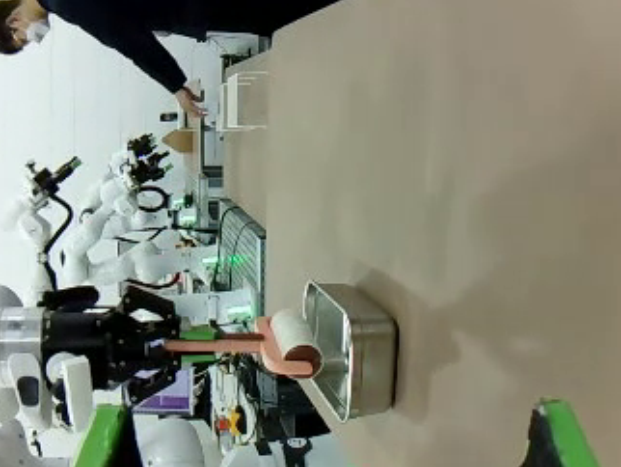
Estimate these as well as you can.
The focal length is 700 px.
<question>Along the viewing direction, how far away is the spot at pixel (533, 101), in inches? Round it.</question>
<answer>The spot at pixel (533, 101) sits about 19 inches away.</answer>
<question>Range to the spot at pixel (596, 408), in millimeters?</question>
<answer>Somewhere near 410 millimeters.</answer>
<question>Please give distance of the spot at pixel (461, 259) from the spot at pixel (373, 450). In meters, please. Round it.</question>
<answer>Around 0.33 meters.</answer>
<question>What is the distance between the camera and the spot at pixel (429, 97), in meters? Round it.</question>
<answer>Approximately 0.65 meters.</answer>
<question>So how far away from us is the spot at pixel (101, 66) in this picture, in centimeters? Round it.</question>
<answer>I'd estimate 476 centimeters.</answer>
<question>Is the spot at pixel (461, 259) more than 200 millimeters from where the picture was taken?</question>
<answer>yes</answer>
